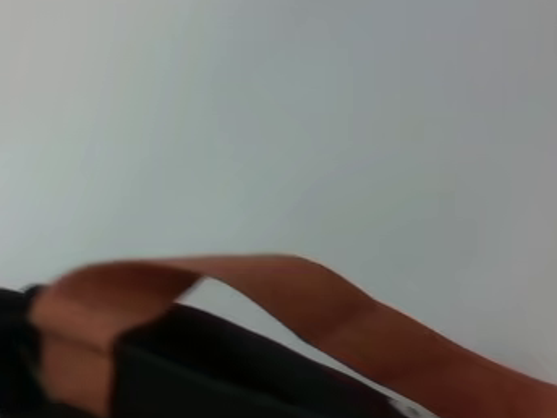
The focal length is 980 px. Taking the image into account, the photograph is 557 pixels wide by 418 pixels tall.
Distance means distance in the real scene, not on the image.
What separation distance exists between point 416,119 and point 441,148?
0.082 feet

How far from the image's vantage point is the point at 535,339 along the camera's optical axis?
43.4 cm

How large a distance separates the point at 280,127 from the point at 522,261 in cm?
16.7

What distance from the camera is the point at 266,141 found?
1.832ft

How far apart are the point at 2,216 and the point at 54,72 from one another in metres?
0.117

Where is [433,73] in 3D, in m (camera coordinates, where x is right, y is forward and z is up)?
(0.083, 0.535, 0.073)

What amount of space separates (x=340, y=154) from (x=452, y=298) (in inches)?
4.39

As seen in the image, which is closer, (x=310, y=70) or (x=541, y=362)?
(x=541, y=362)

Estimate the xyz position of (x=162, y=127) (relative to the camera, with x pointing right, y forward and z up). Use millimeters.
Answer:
(-71, 600, 50)

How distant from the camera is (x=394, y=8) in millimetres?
573

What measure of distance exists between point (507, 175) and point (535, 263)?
5.1 cm

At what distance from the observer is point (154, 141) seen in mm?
597

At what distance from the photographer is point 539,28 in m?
0.522

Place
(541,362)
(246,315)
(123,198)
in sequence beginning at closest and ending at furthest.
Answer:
(541,362)
(246,315)
(123,198)

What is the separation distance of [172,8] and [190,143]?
0.398ft

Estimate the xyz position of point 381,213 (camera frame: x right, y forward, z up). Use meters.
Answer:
(0.052, 0.501, -0.002)

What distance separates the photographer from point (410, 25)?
1.840 ft

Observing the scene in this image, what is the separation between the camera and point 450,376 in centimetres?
40.6

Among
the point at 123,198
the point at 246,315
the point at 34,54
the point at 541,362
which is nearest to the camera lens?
the point at 541,362

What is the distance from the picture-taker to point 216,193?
21.82 inches

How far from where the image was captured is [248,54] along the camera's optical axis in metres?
0.603

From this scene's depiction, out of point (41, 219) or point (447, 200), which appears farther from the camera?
point (41, 219)

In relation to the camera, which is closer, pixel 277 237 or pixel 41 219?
pixel 277 237
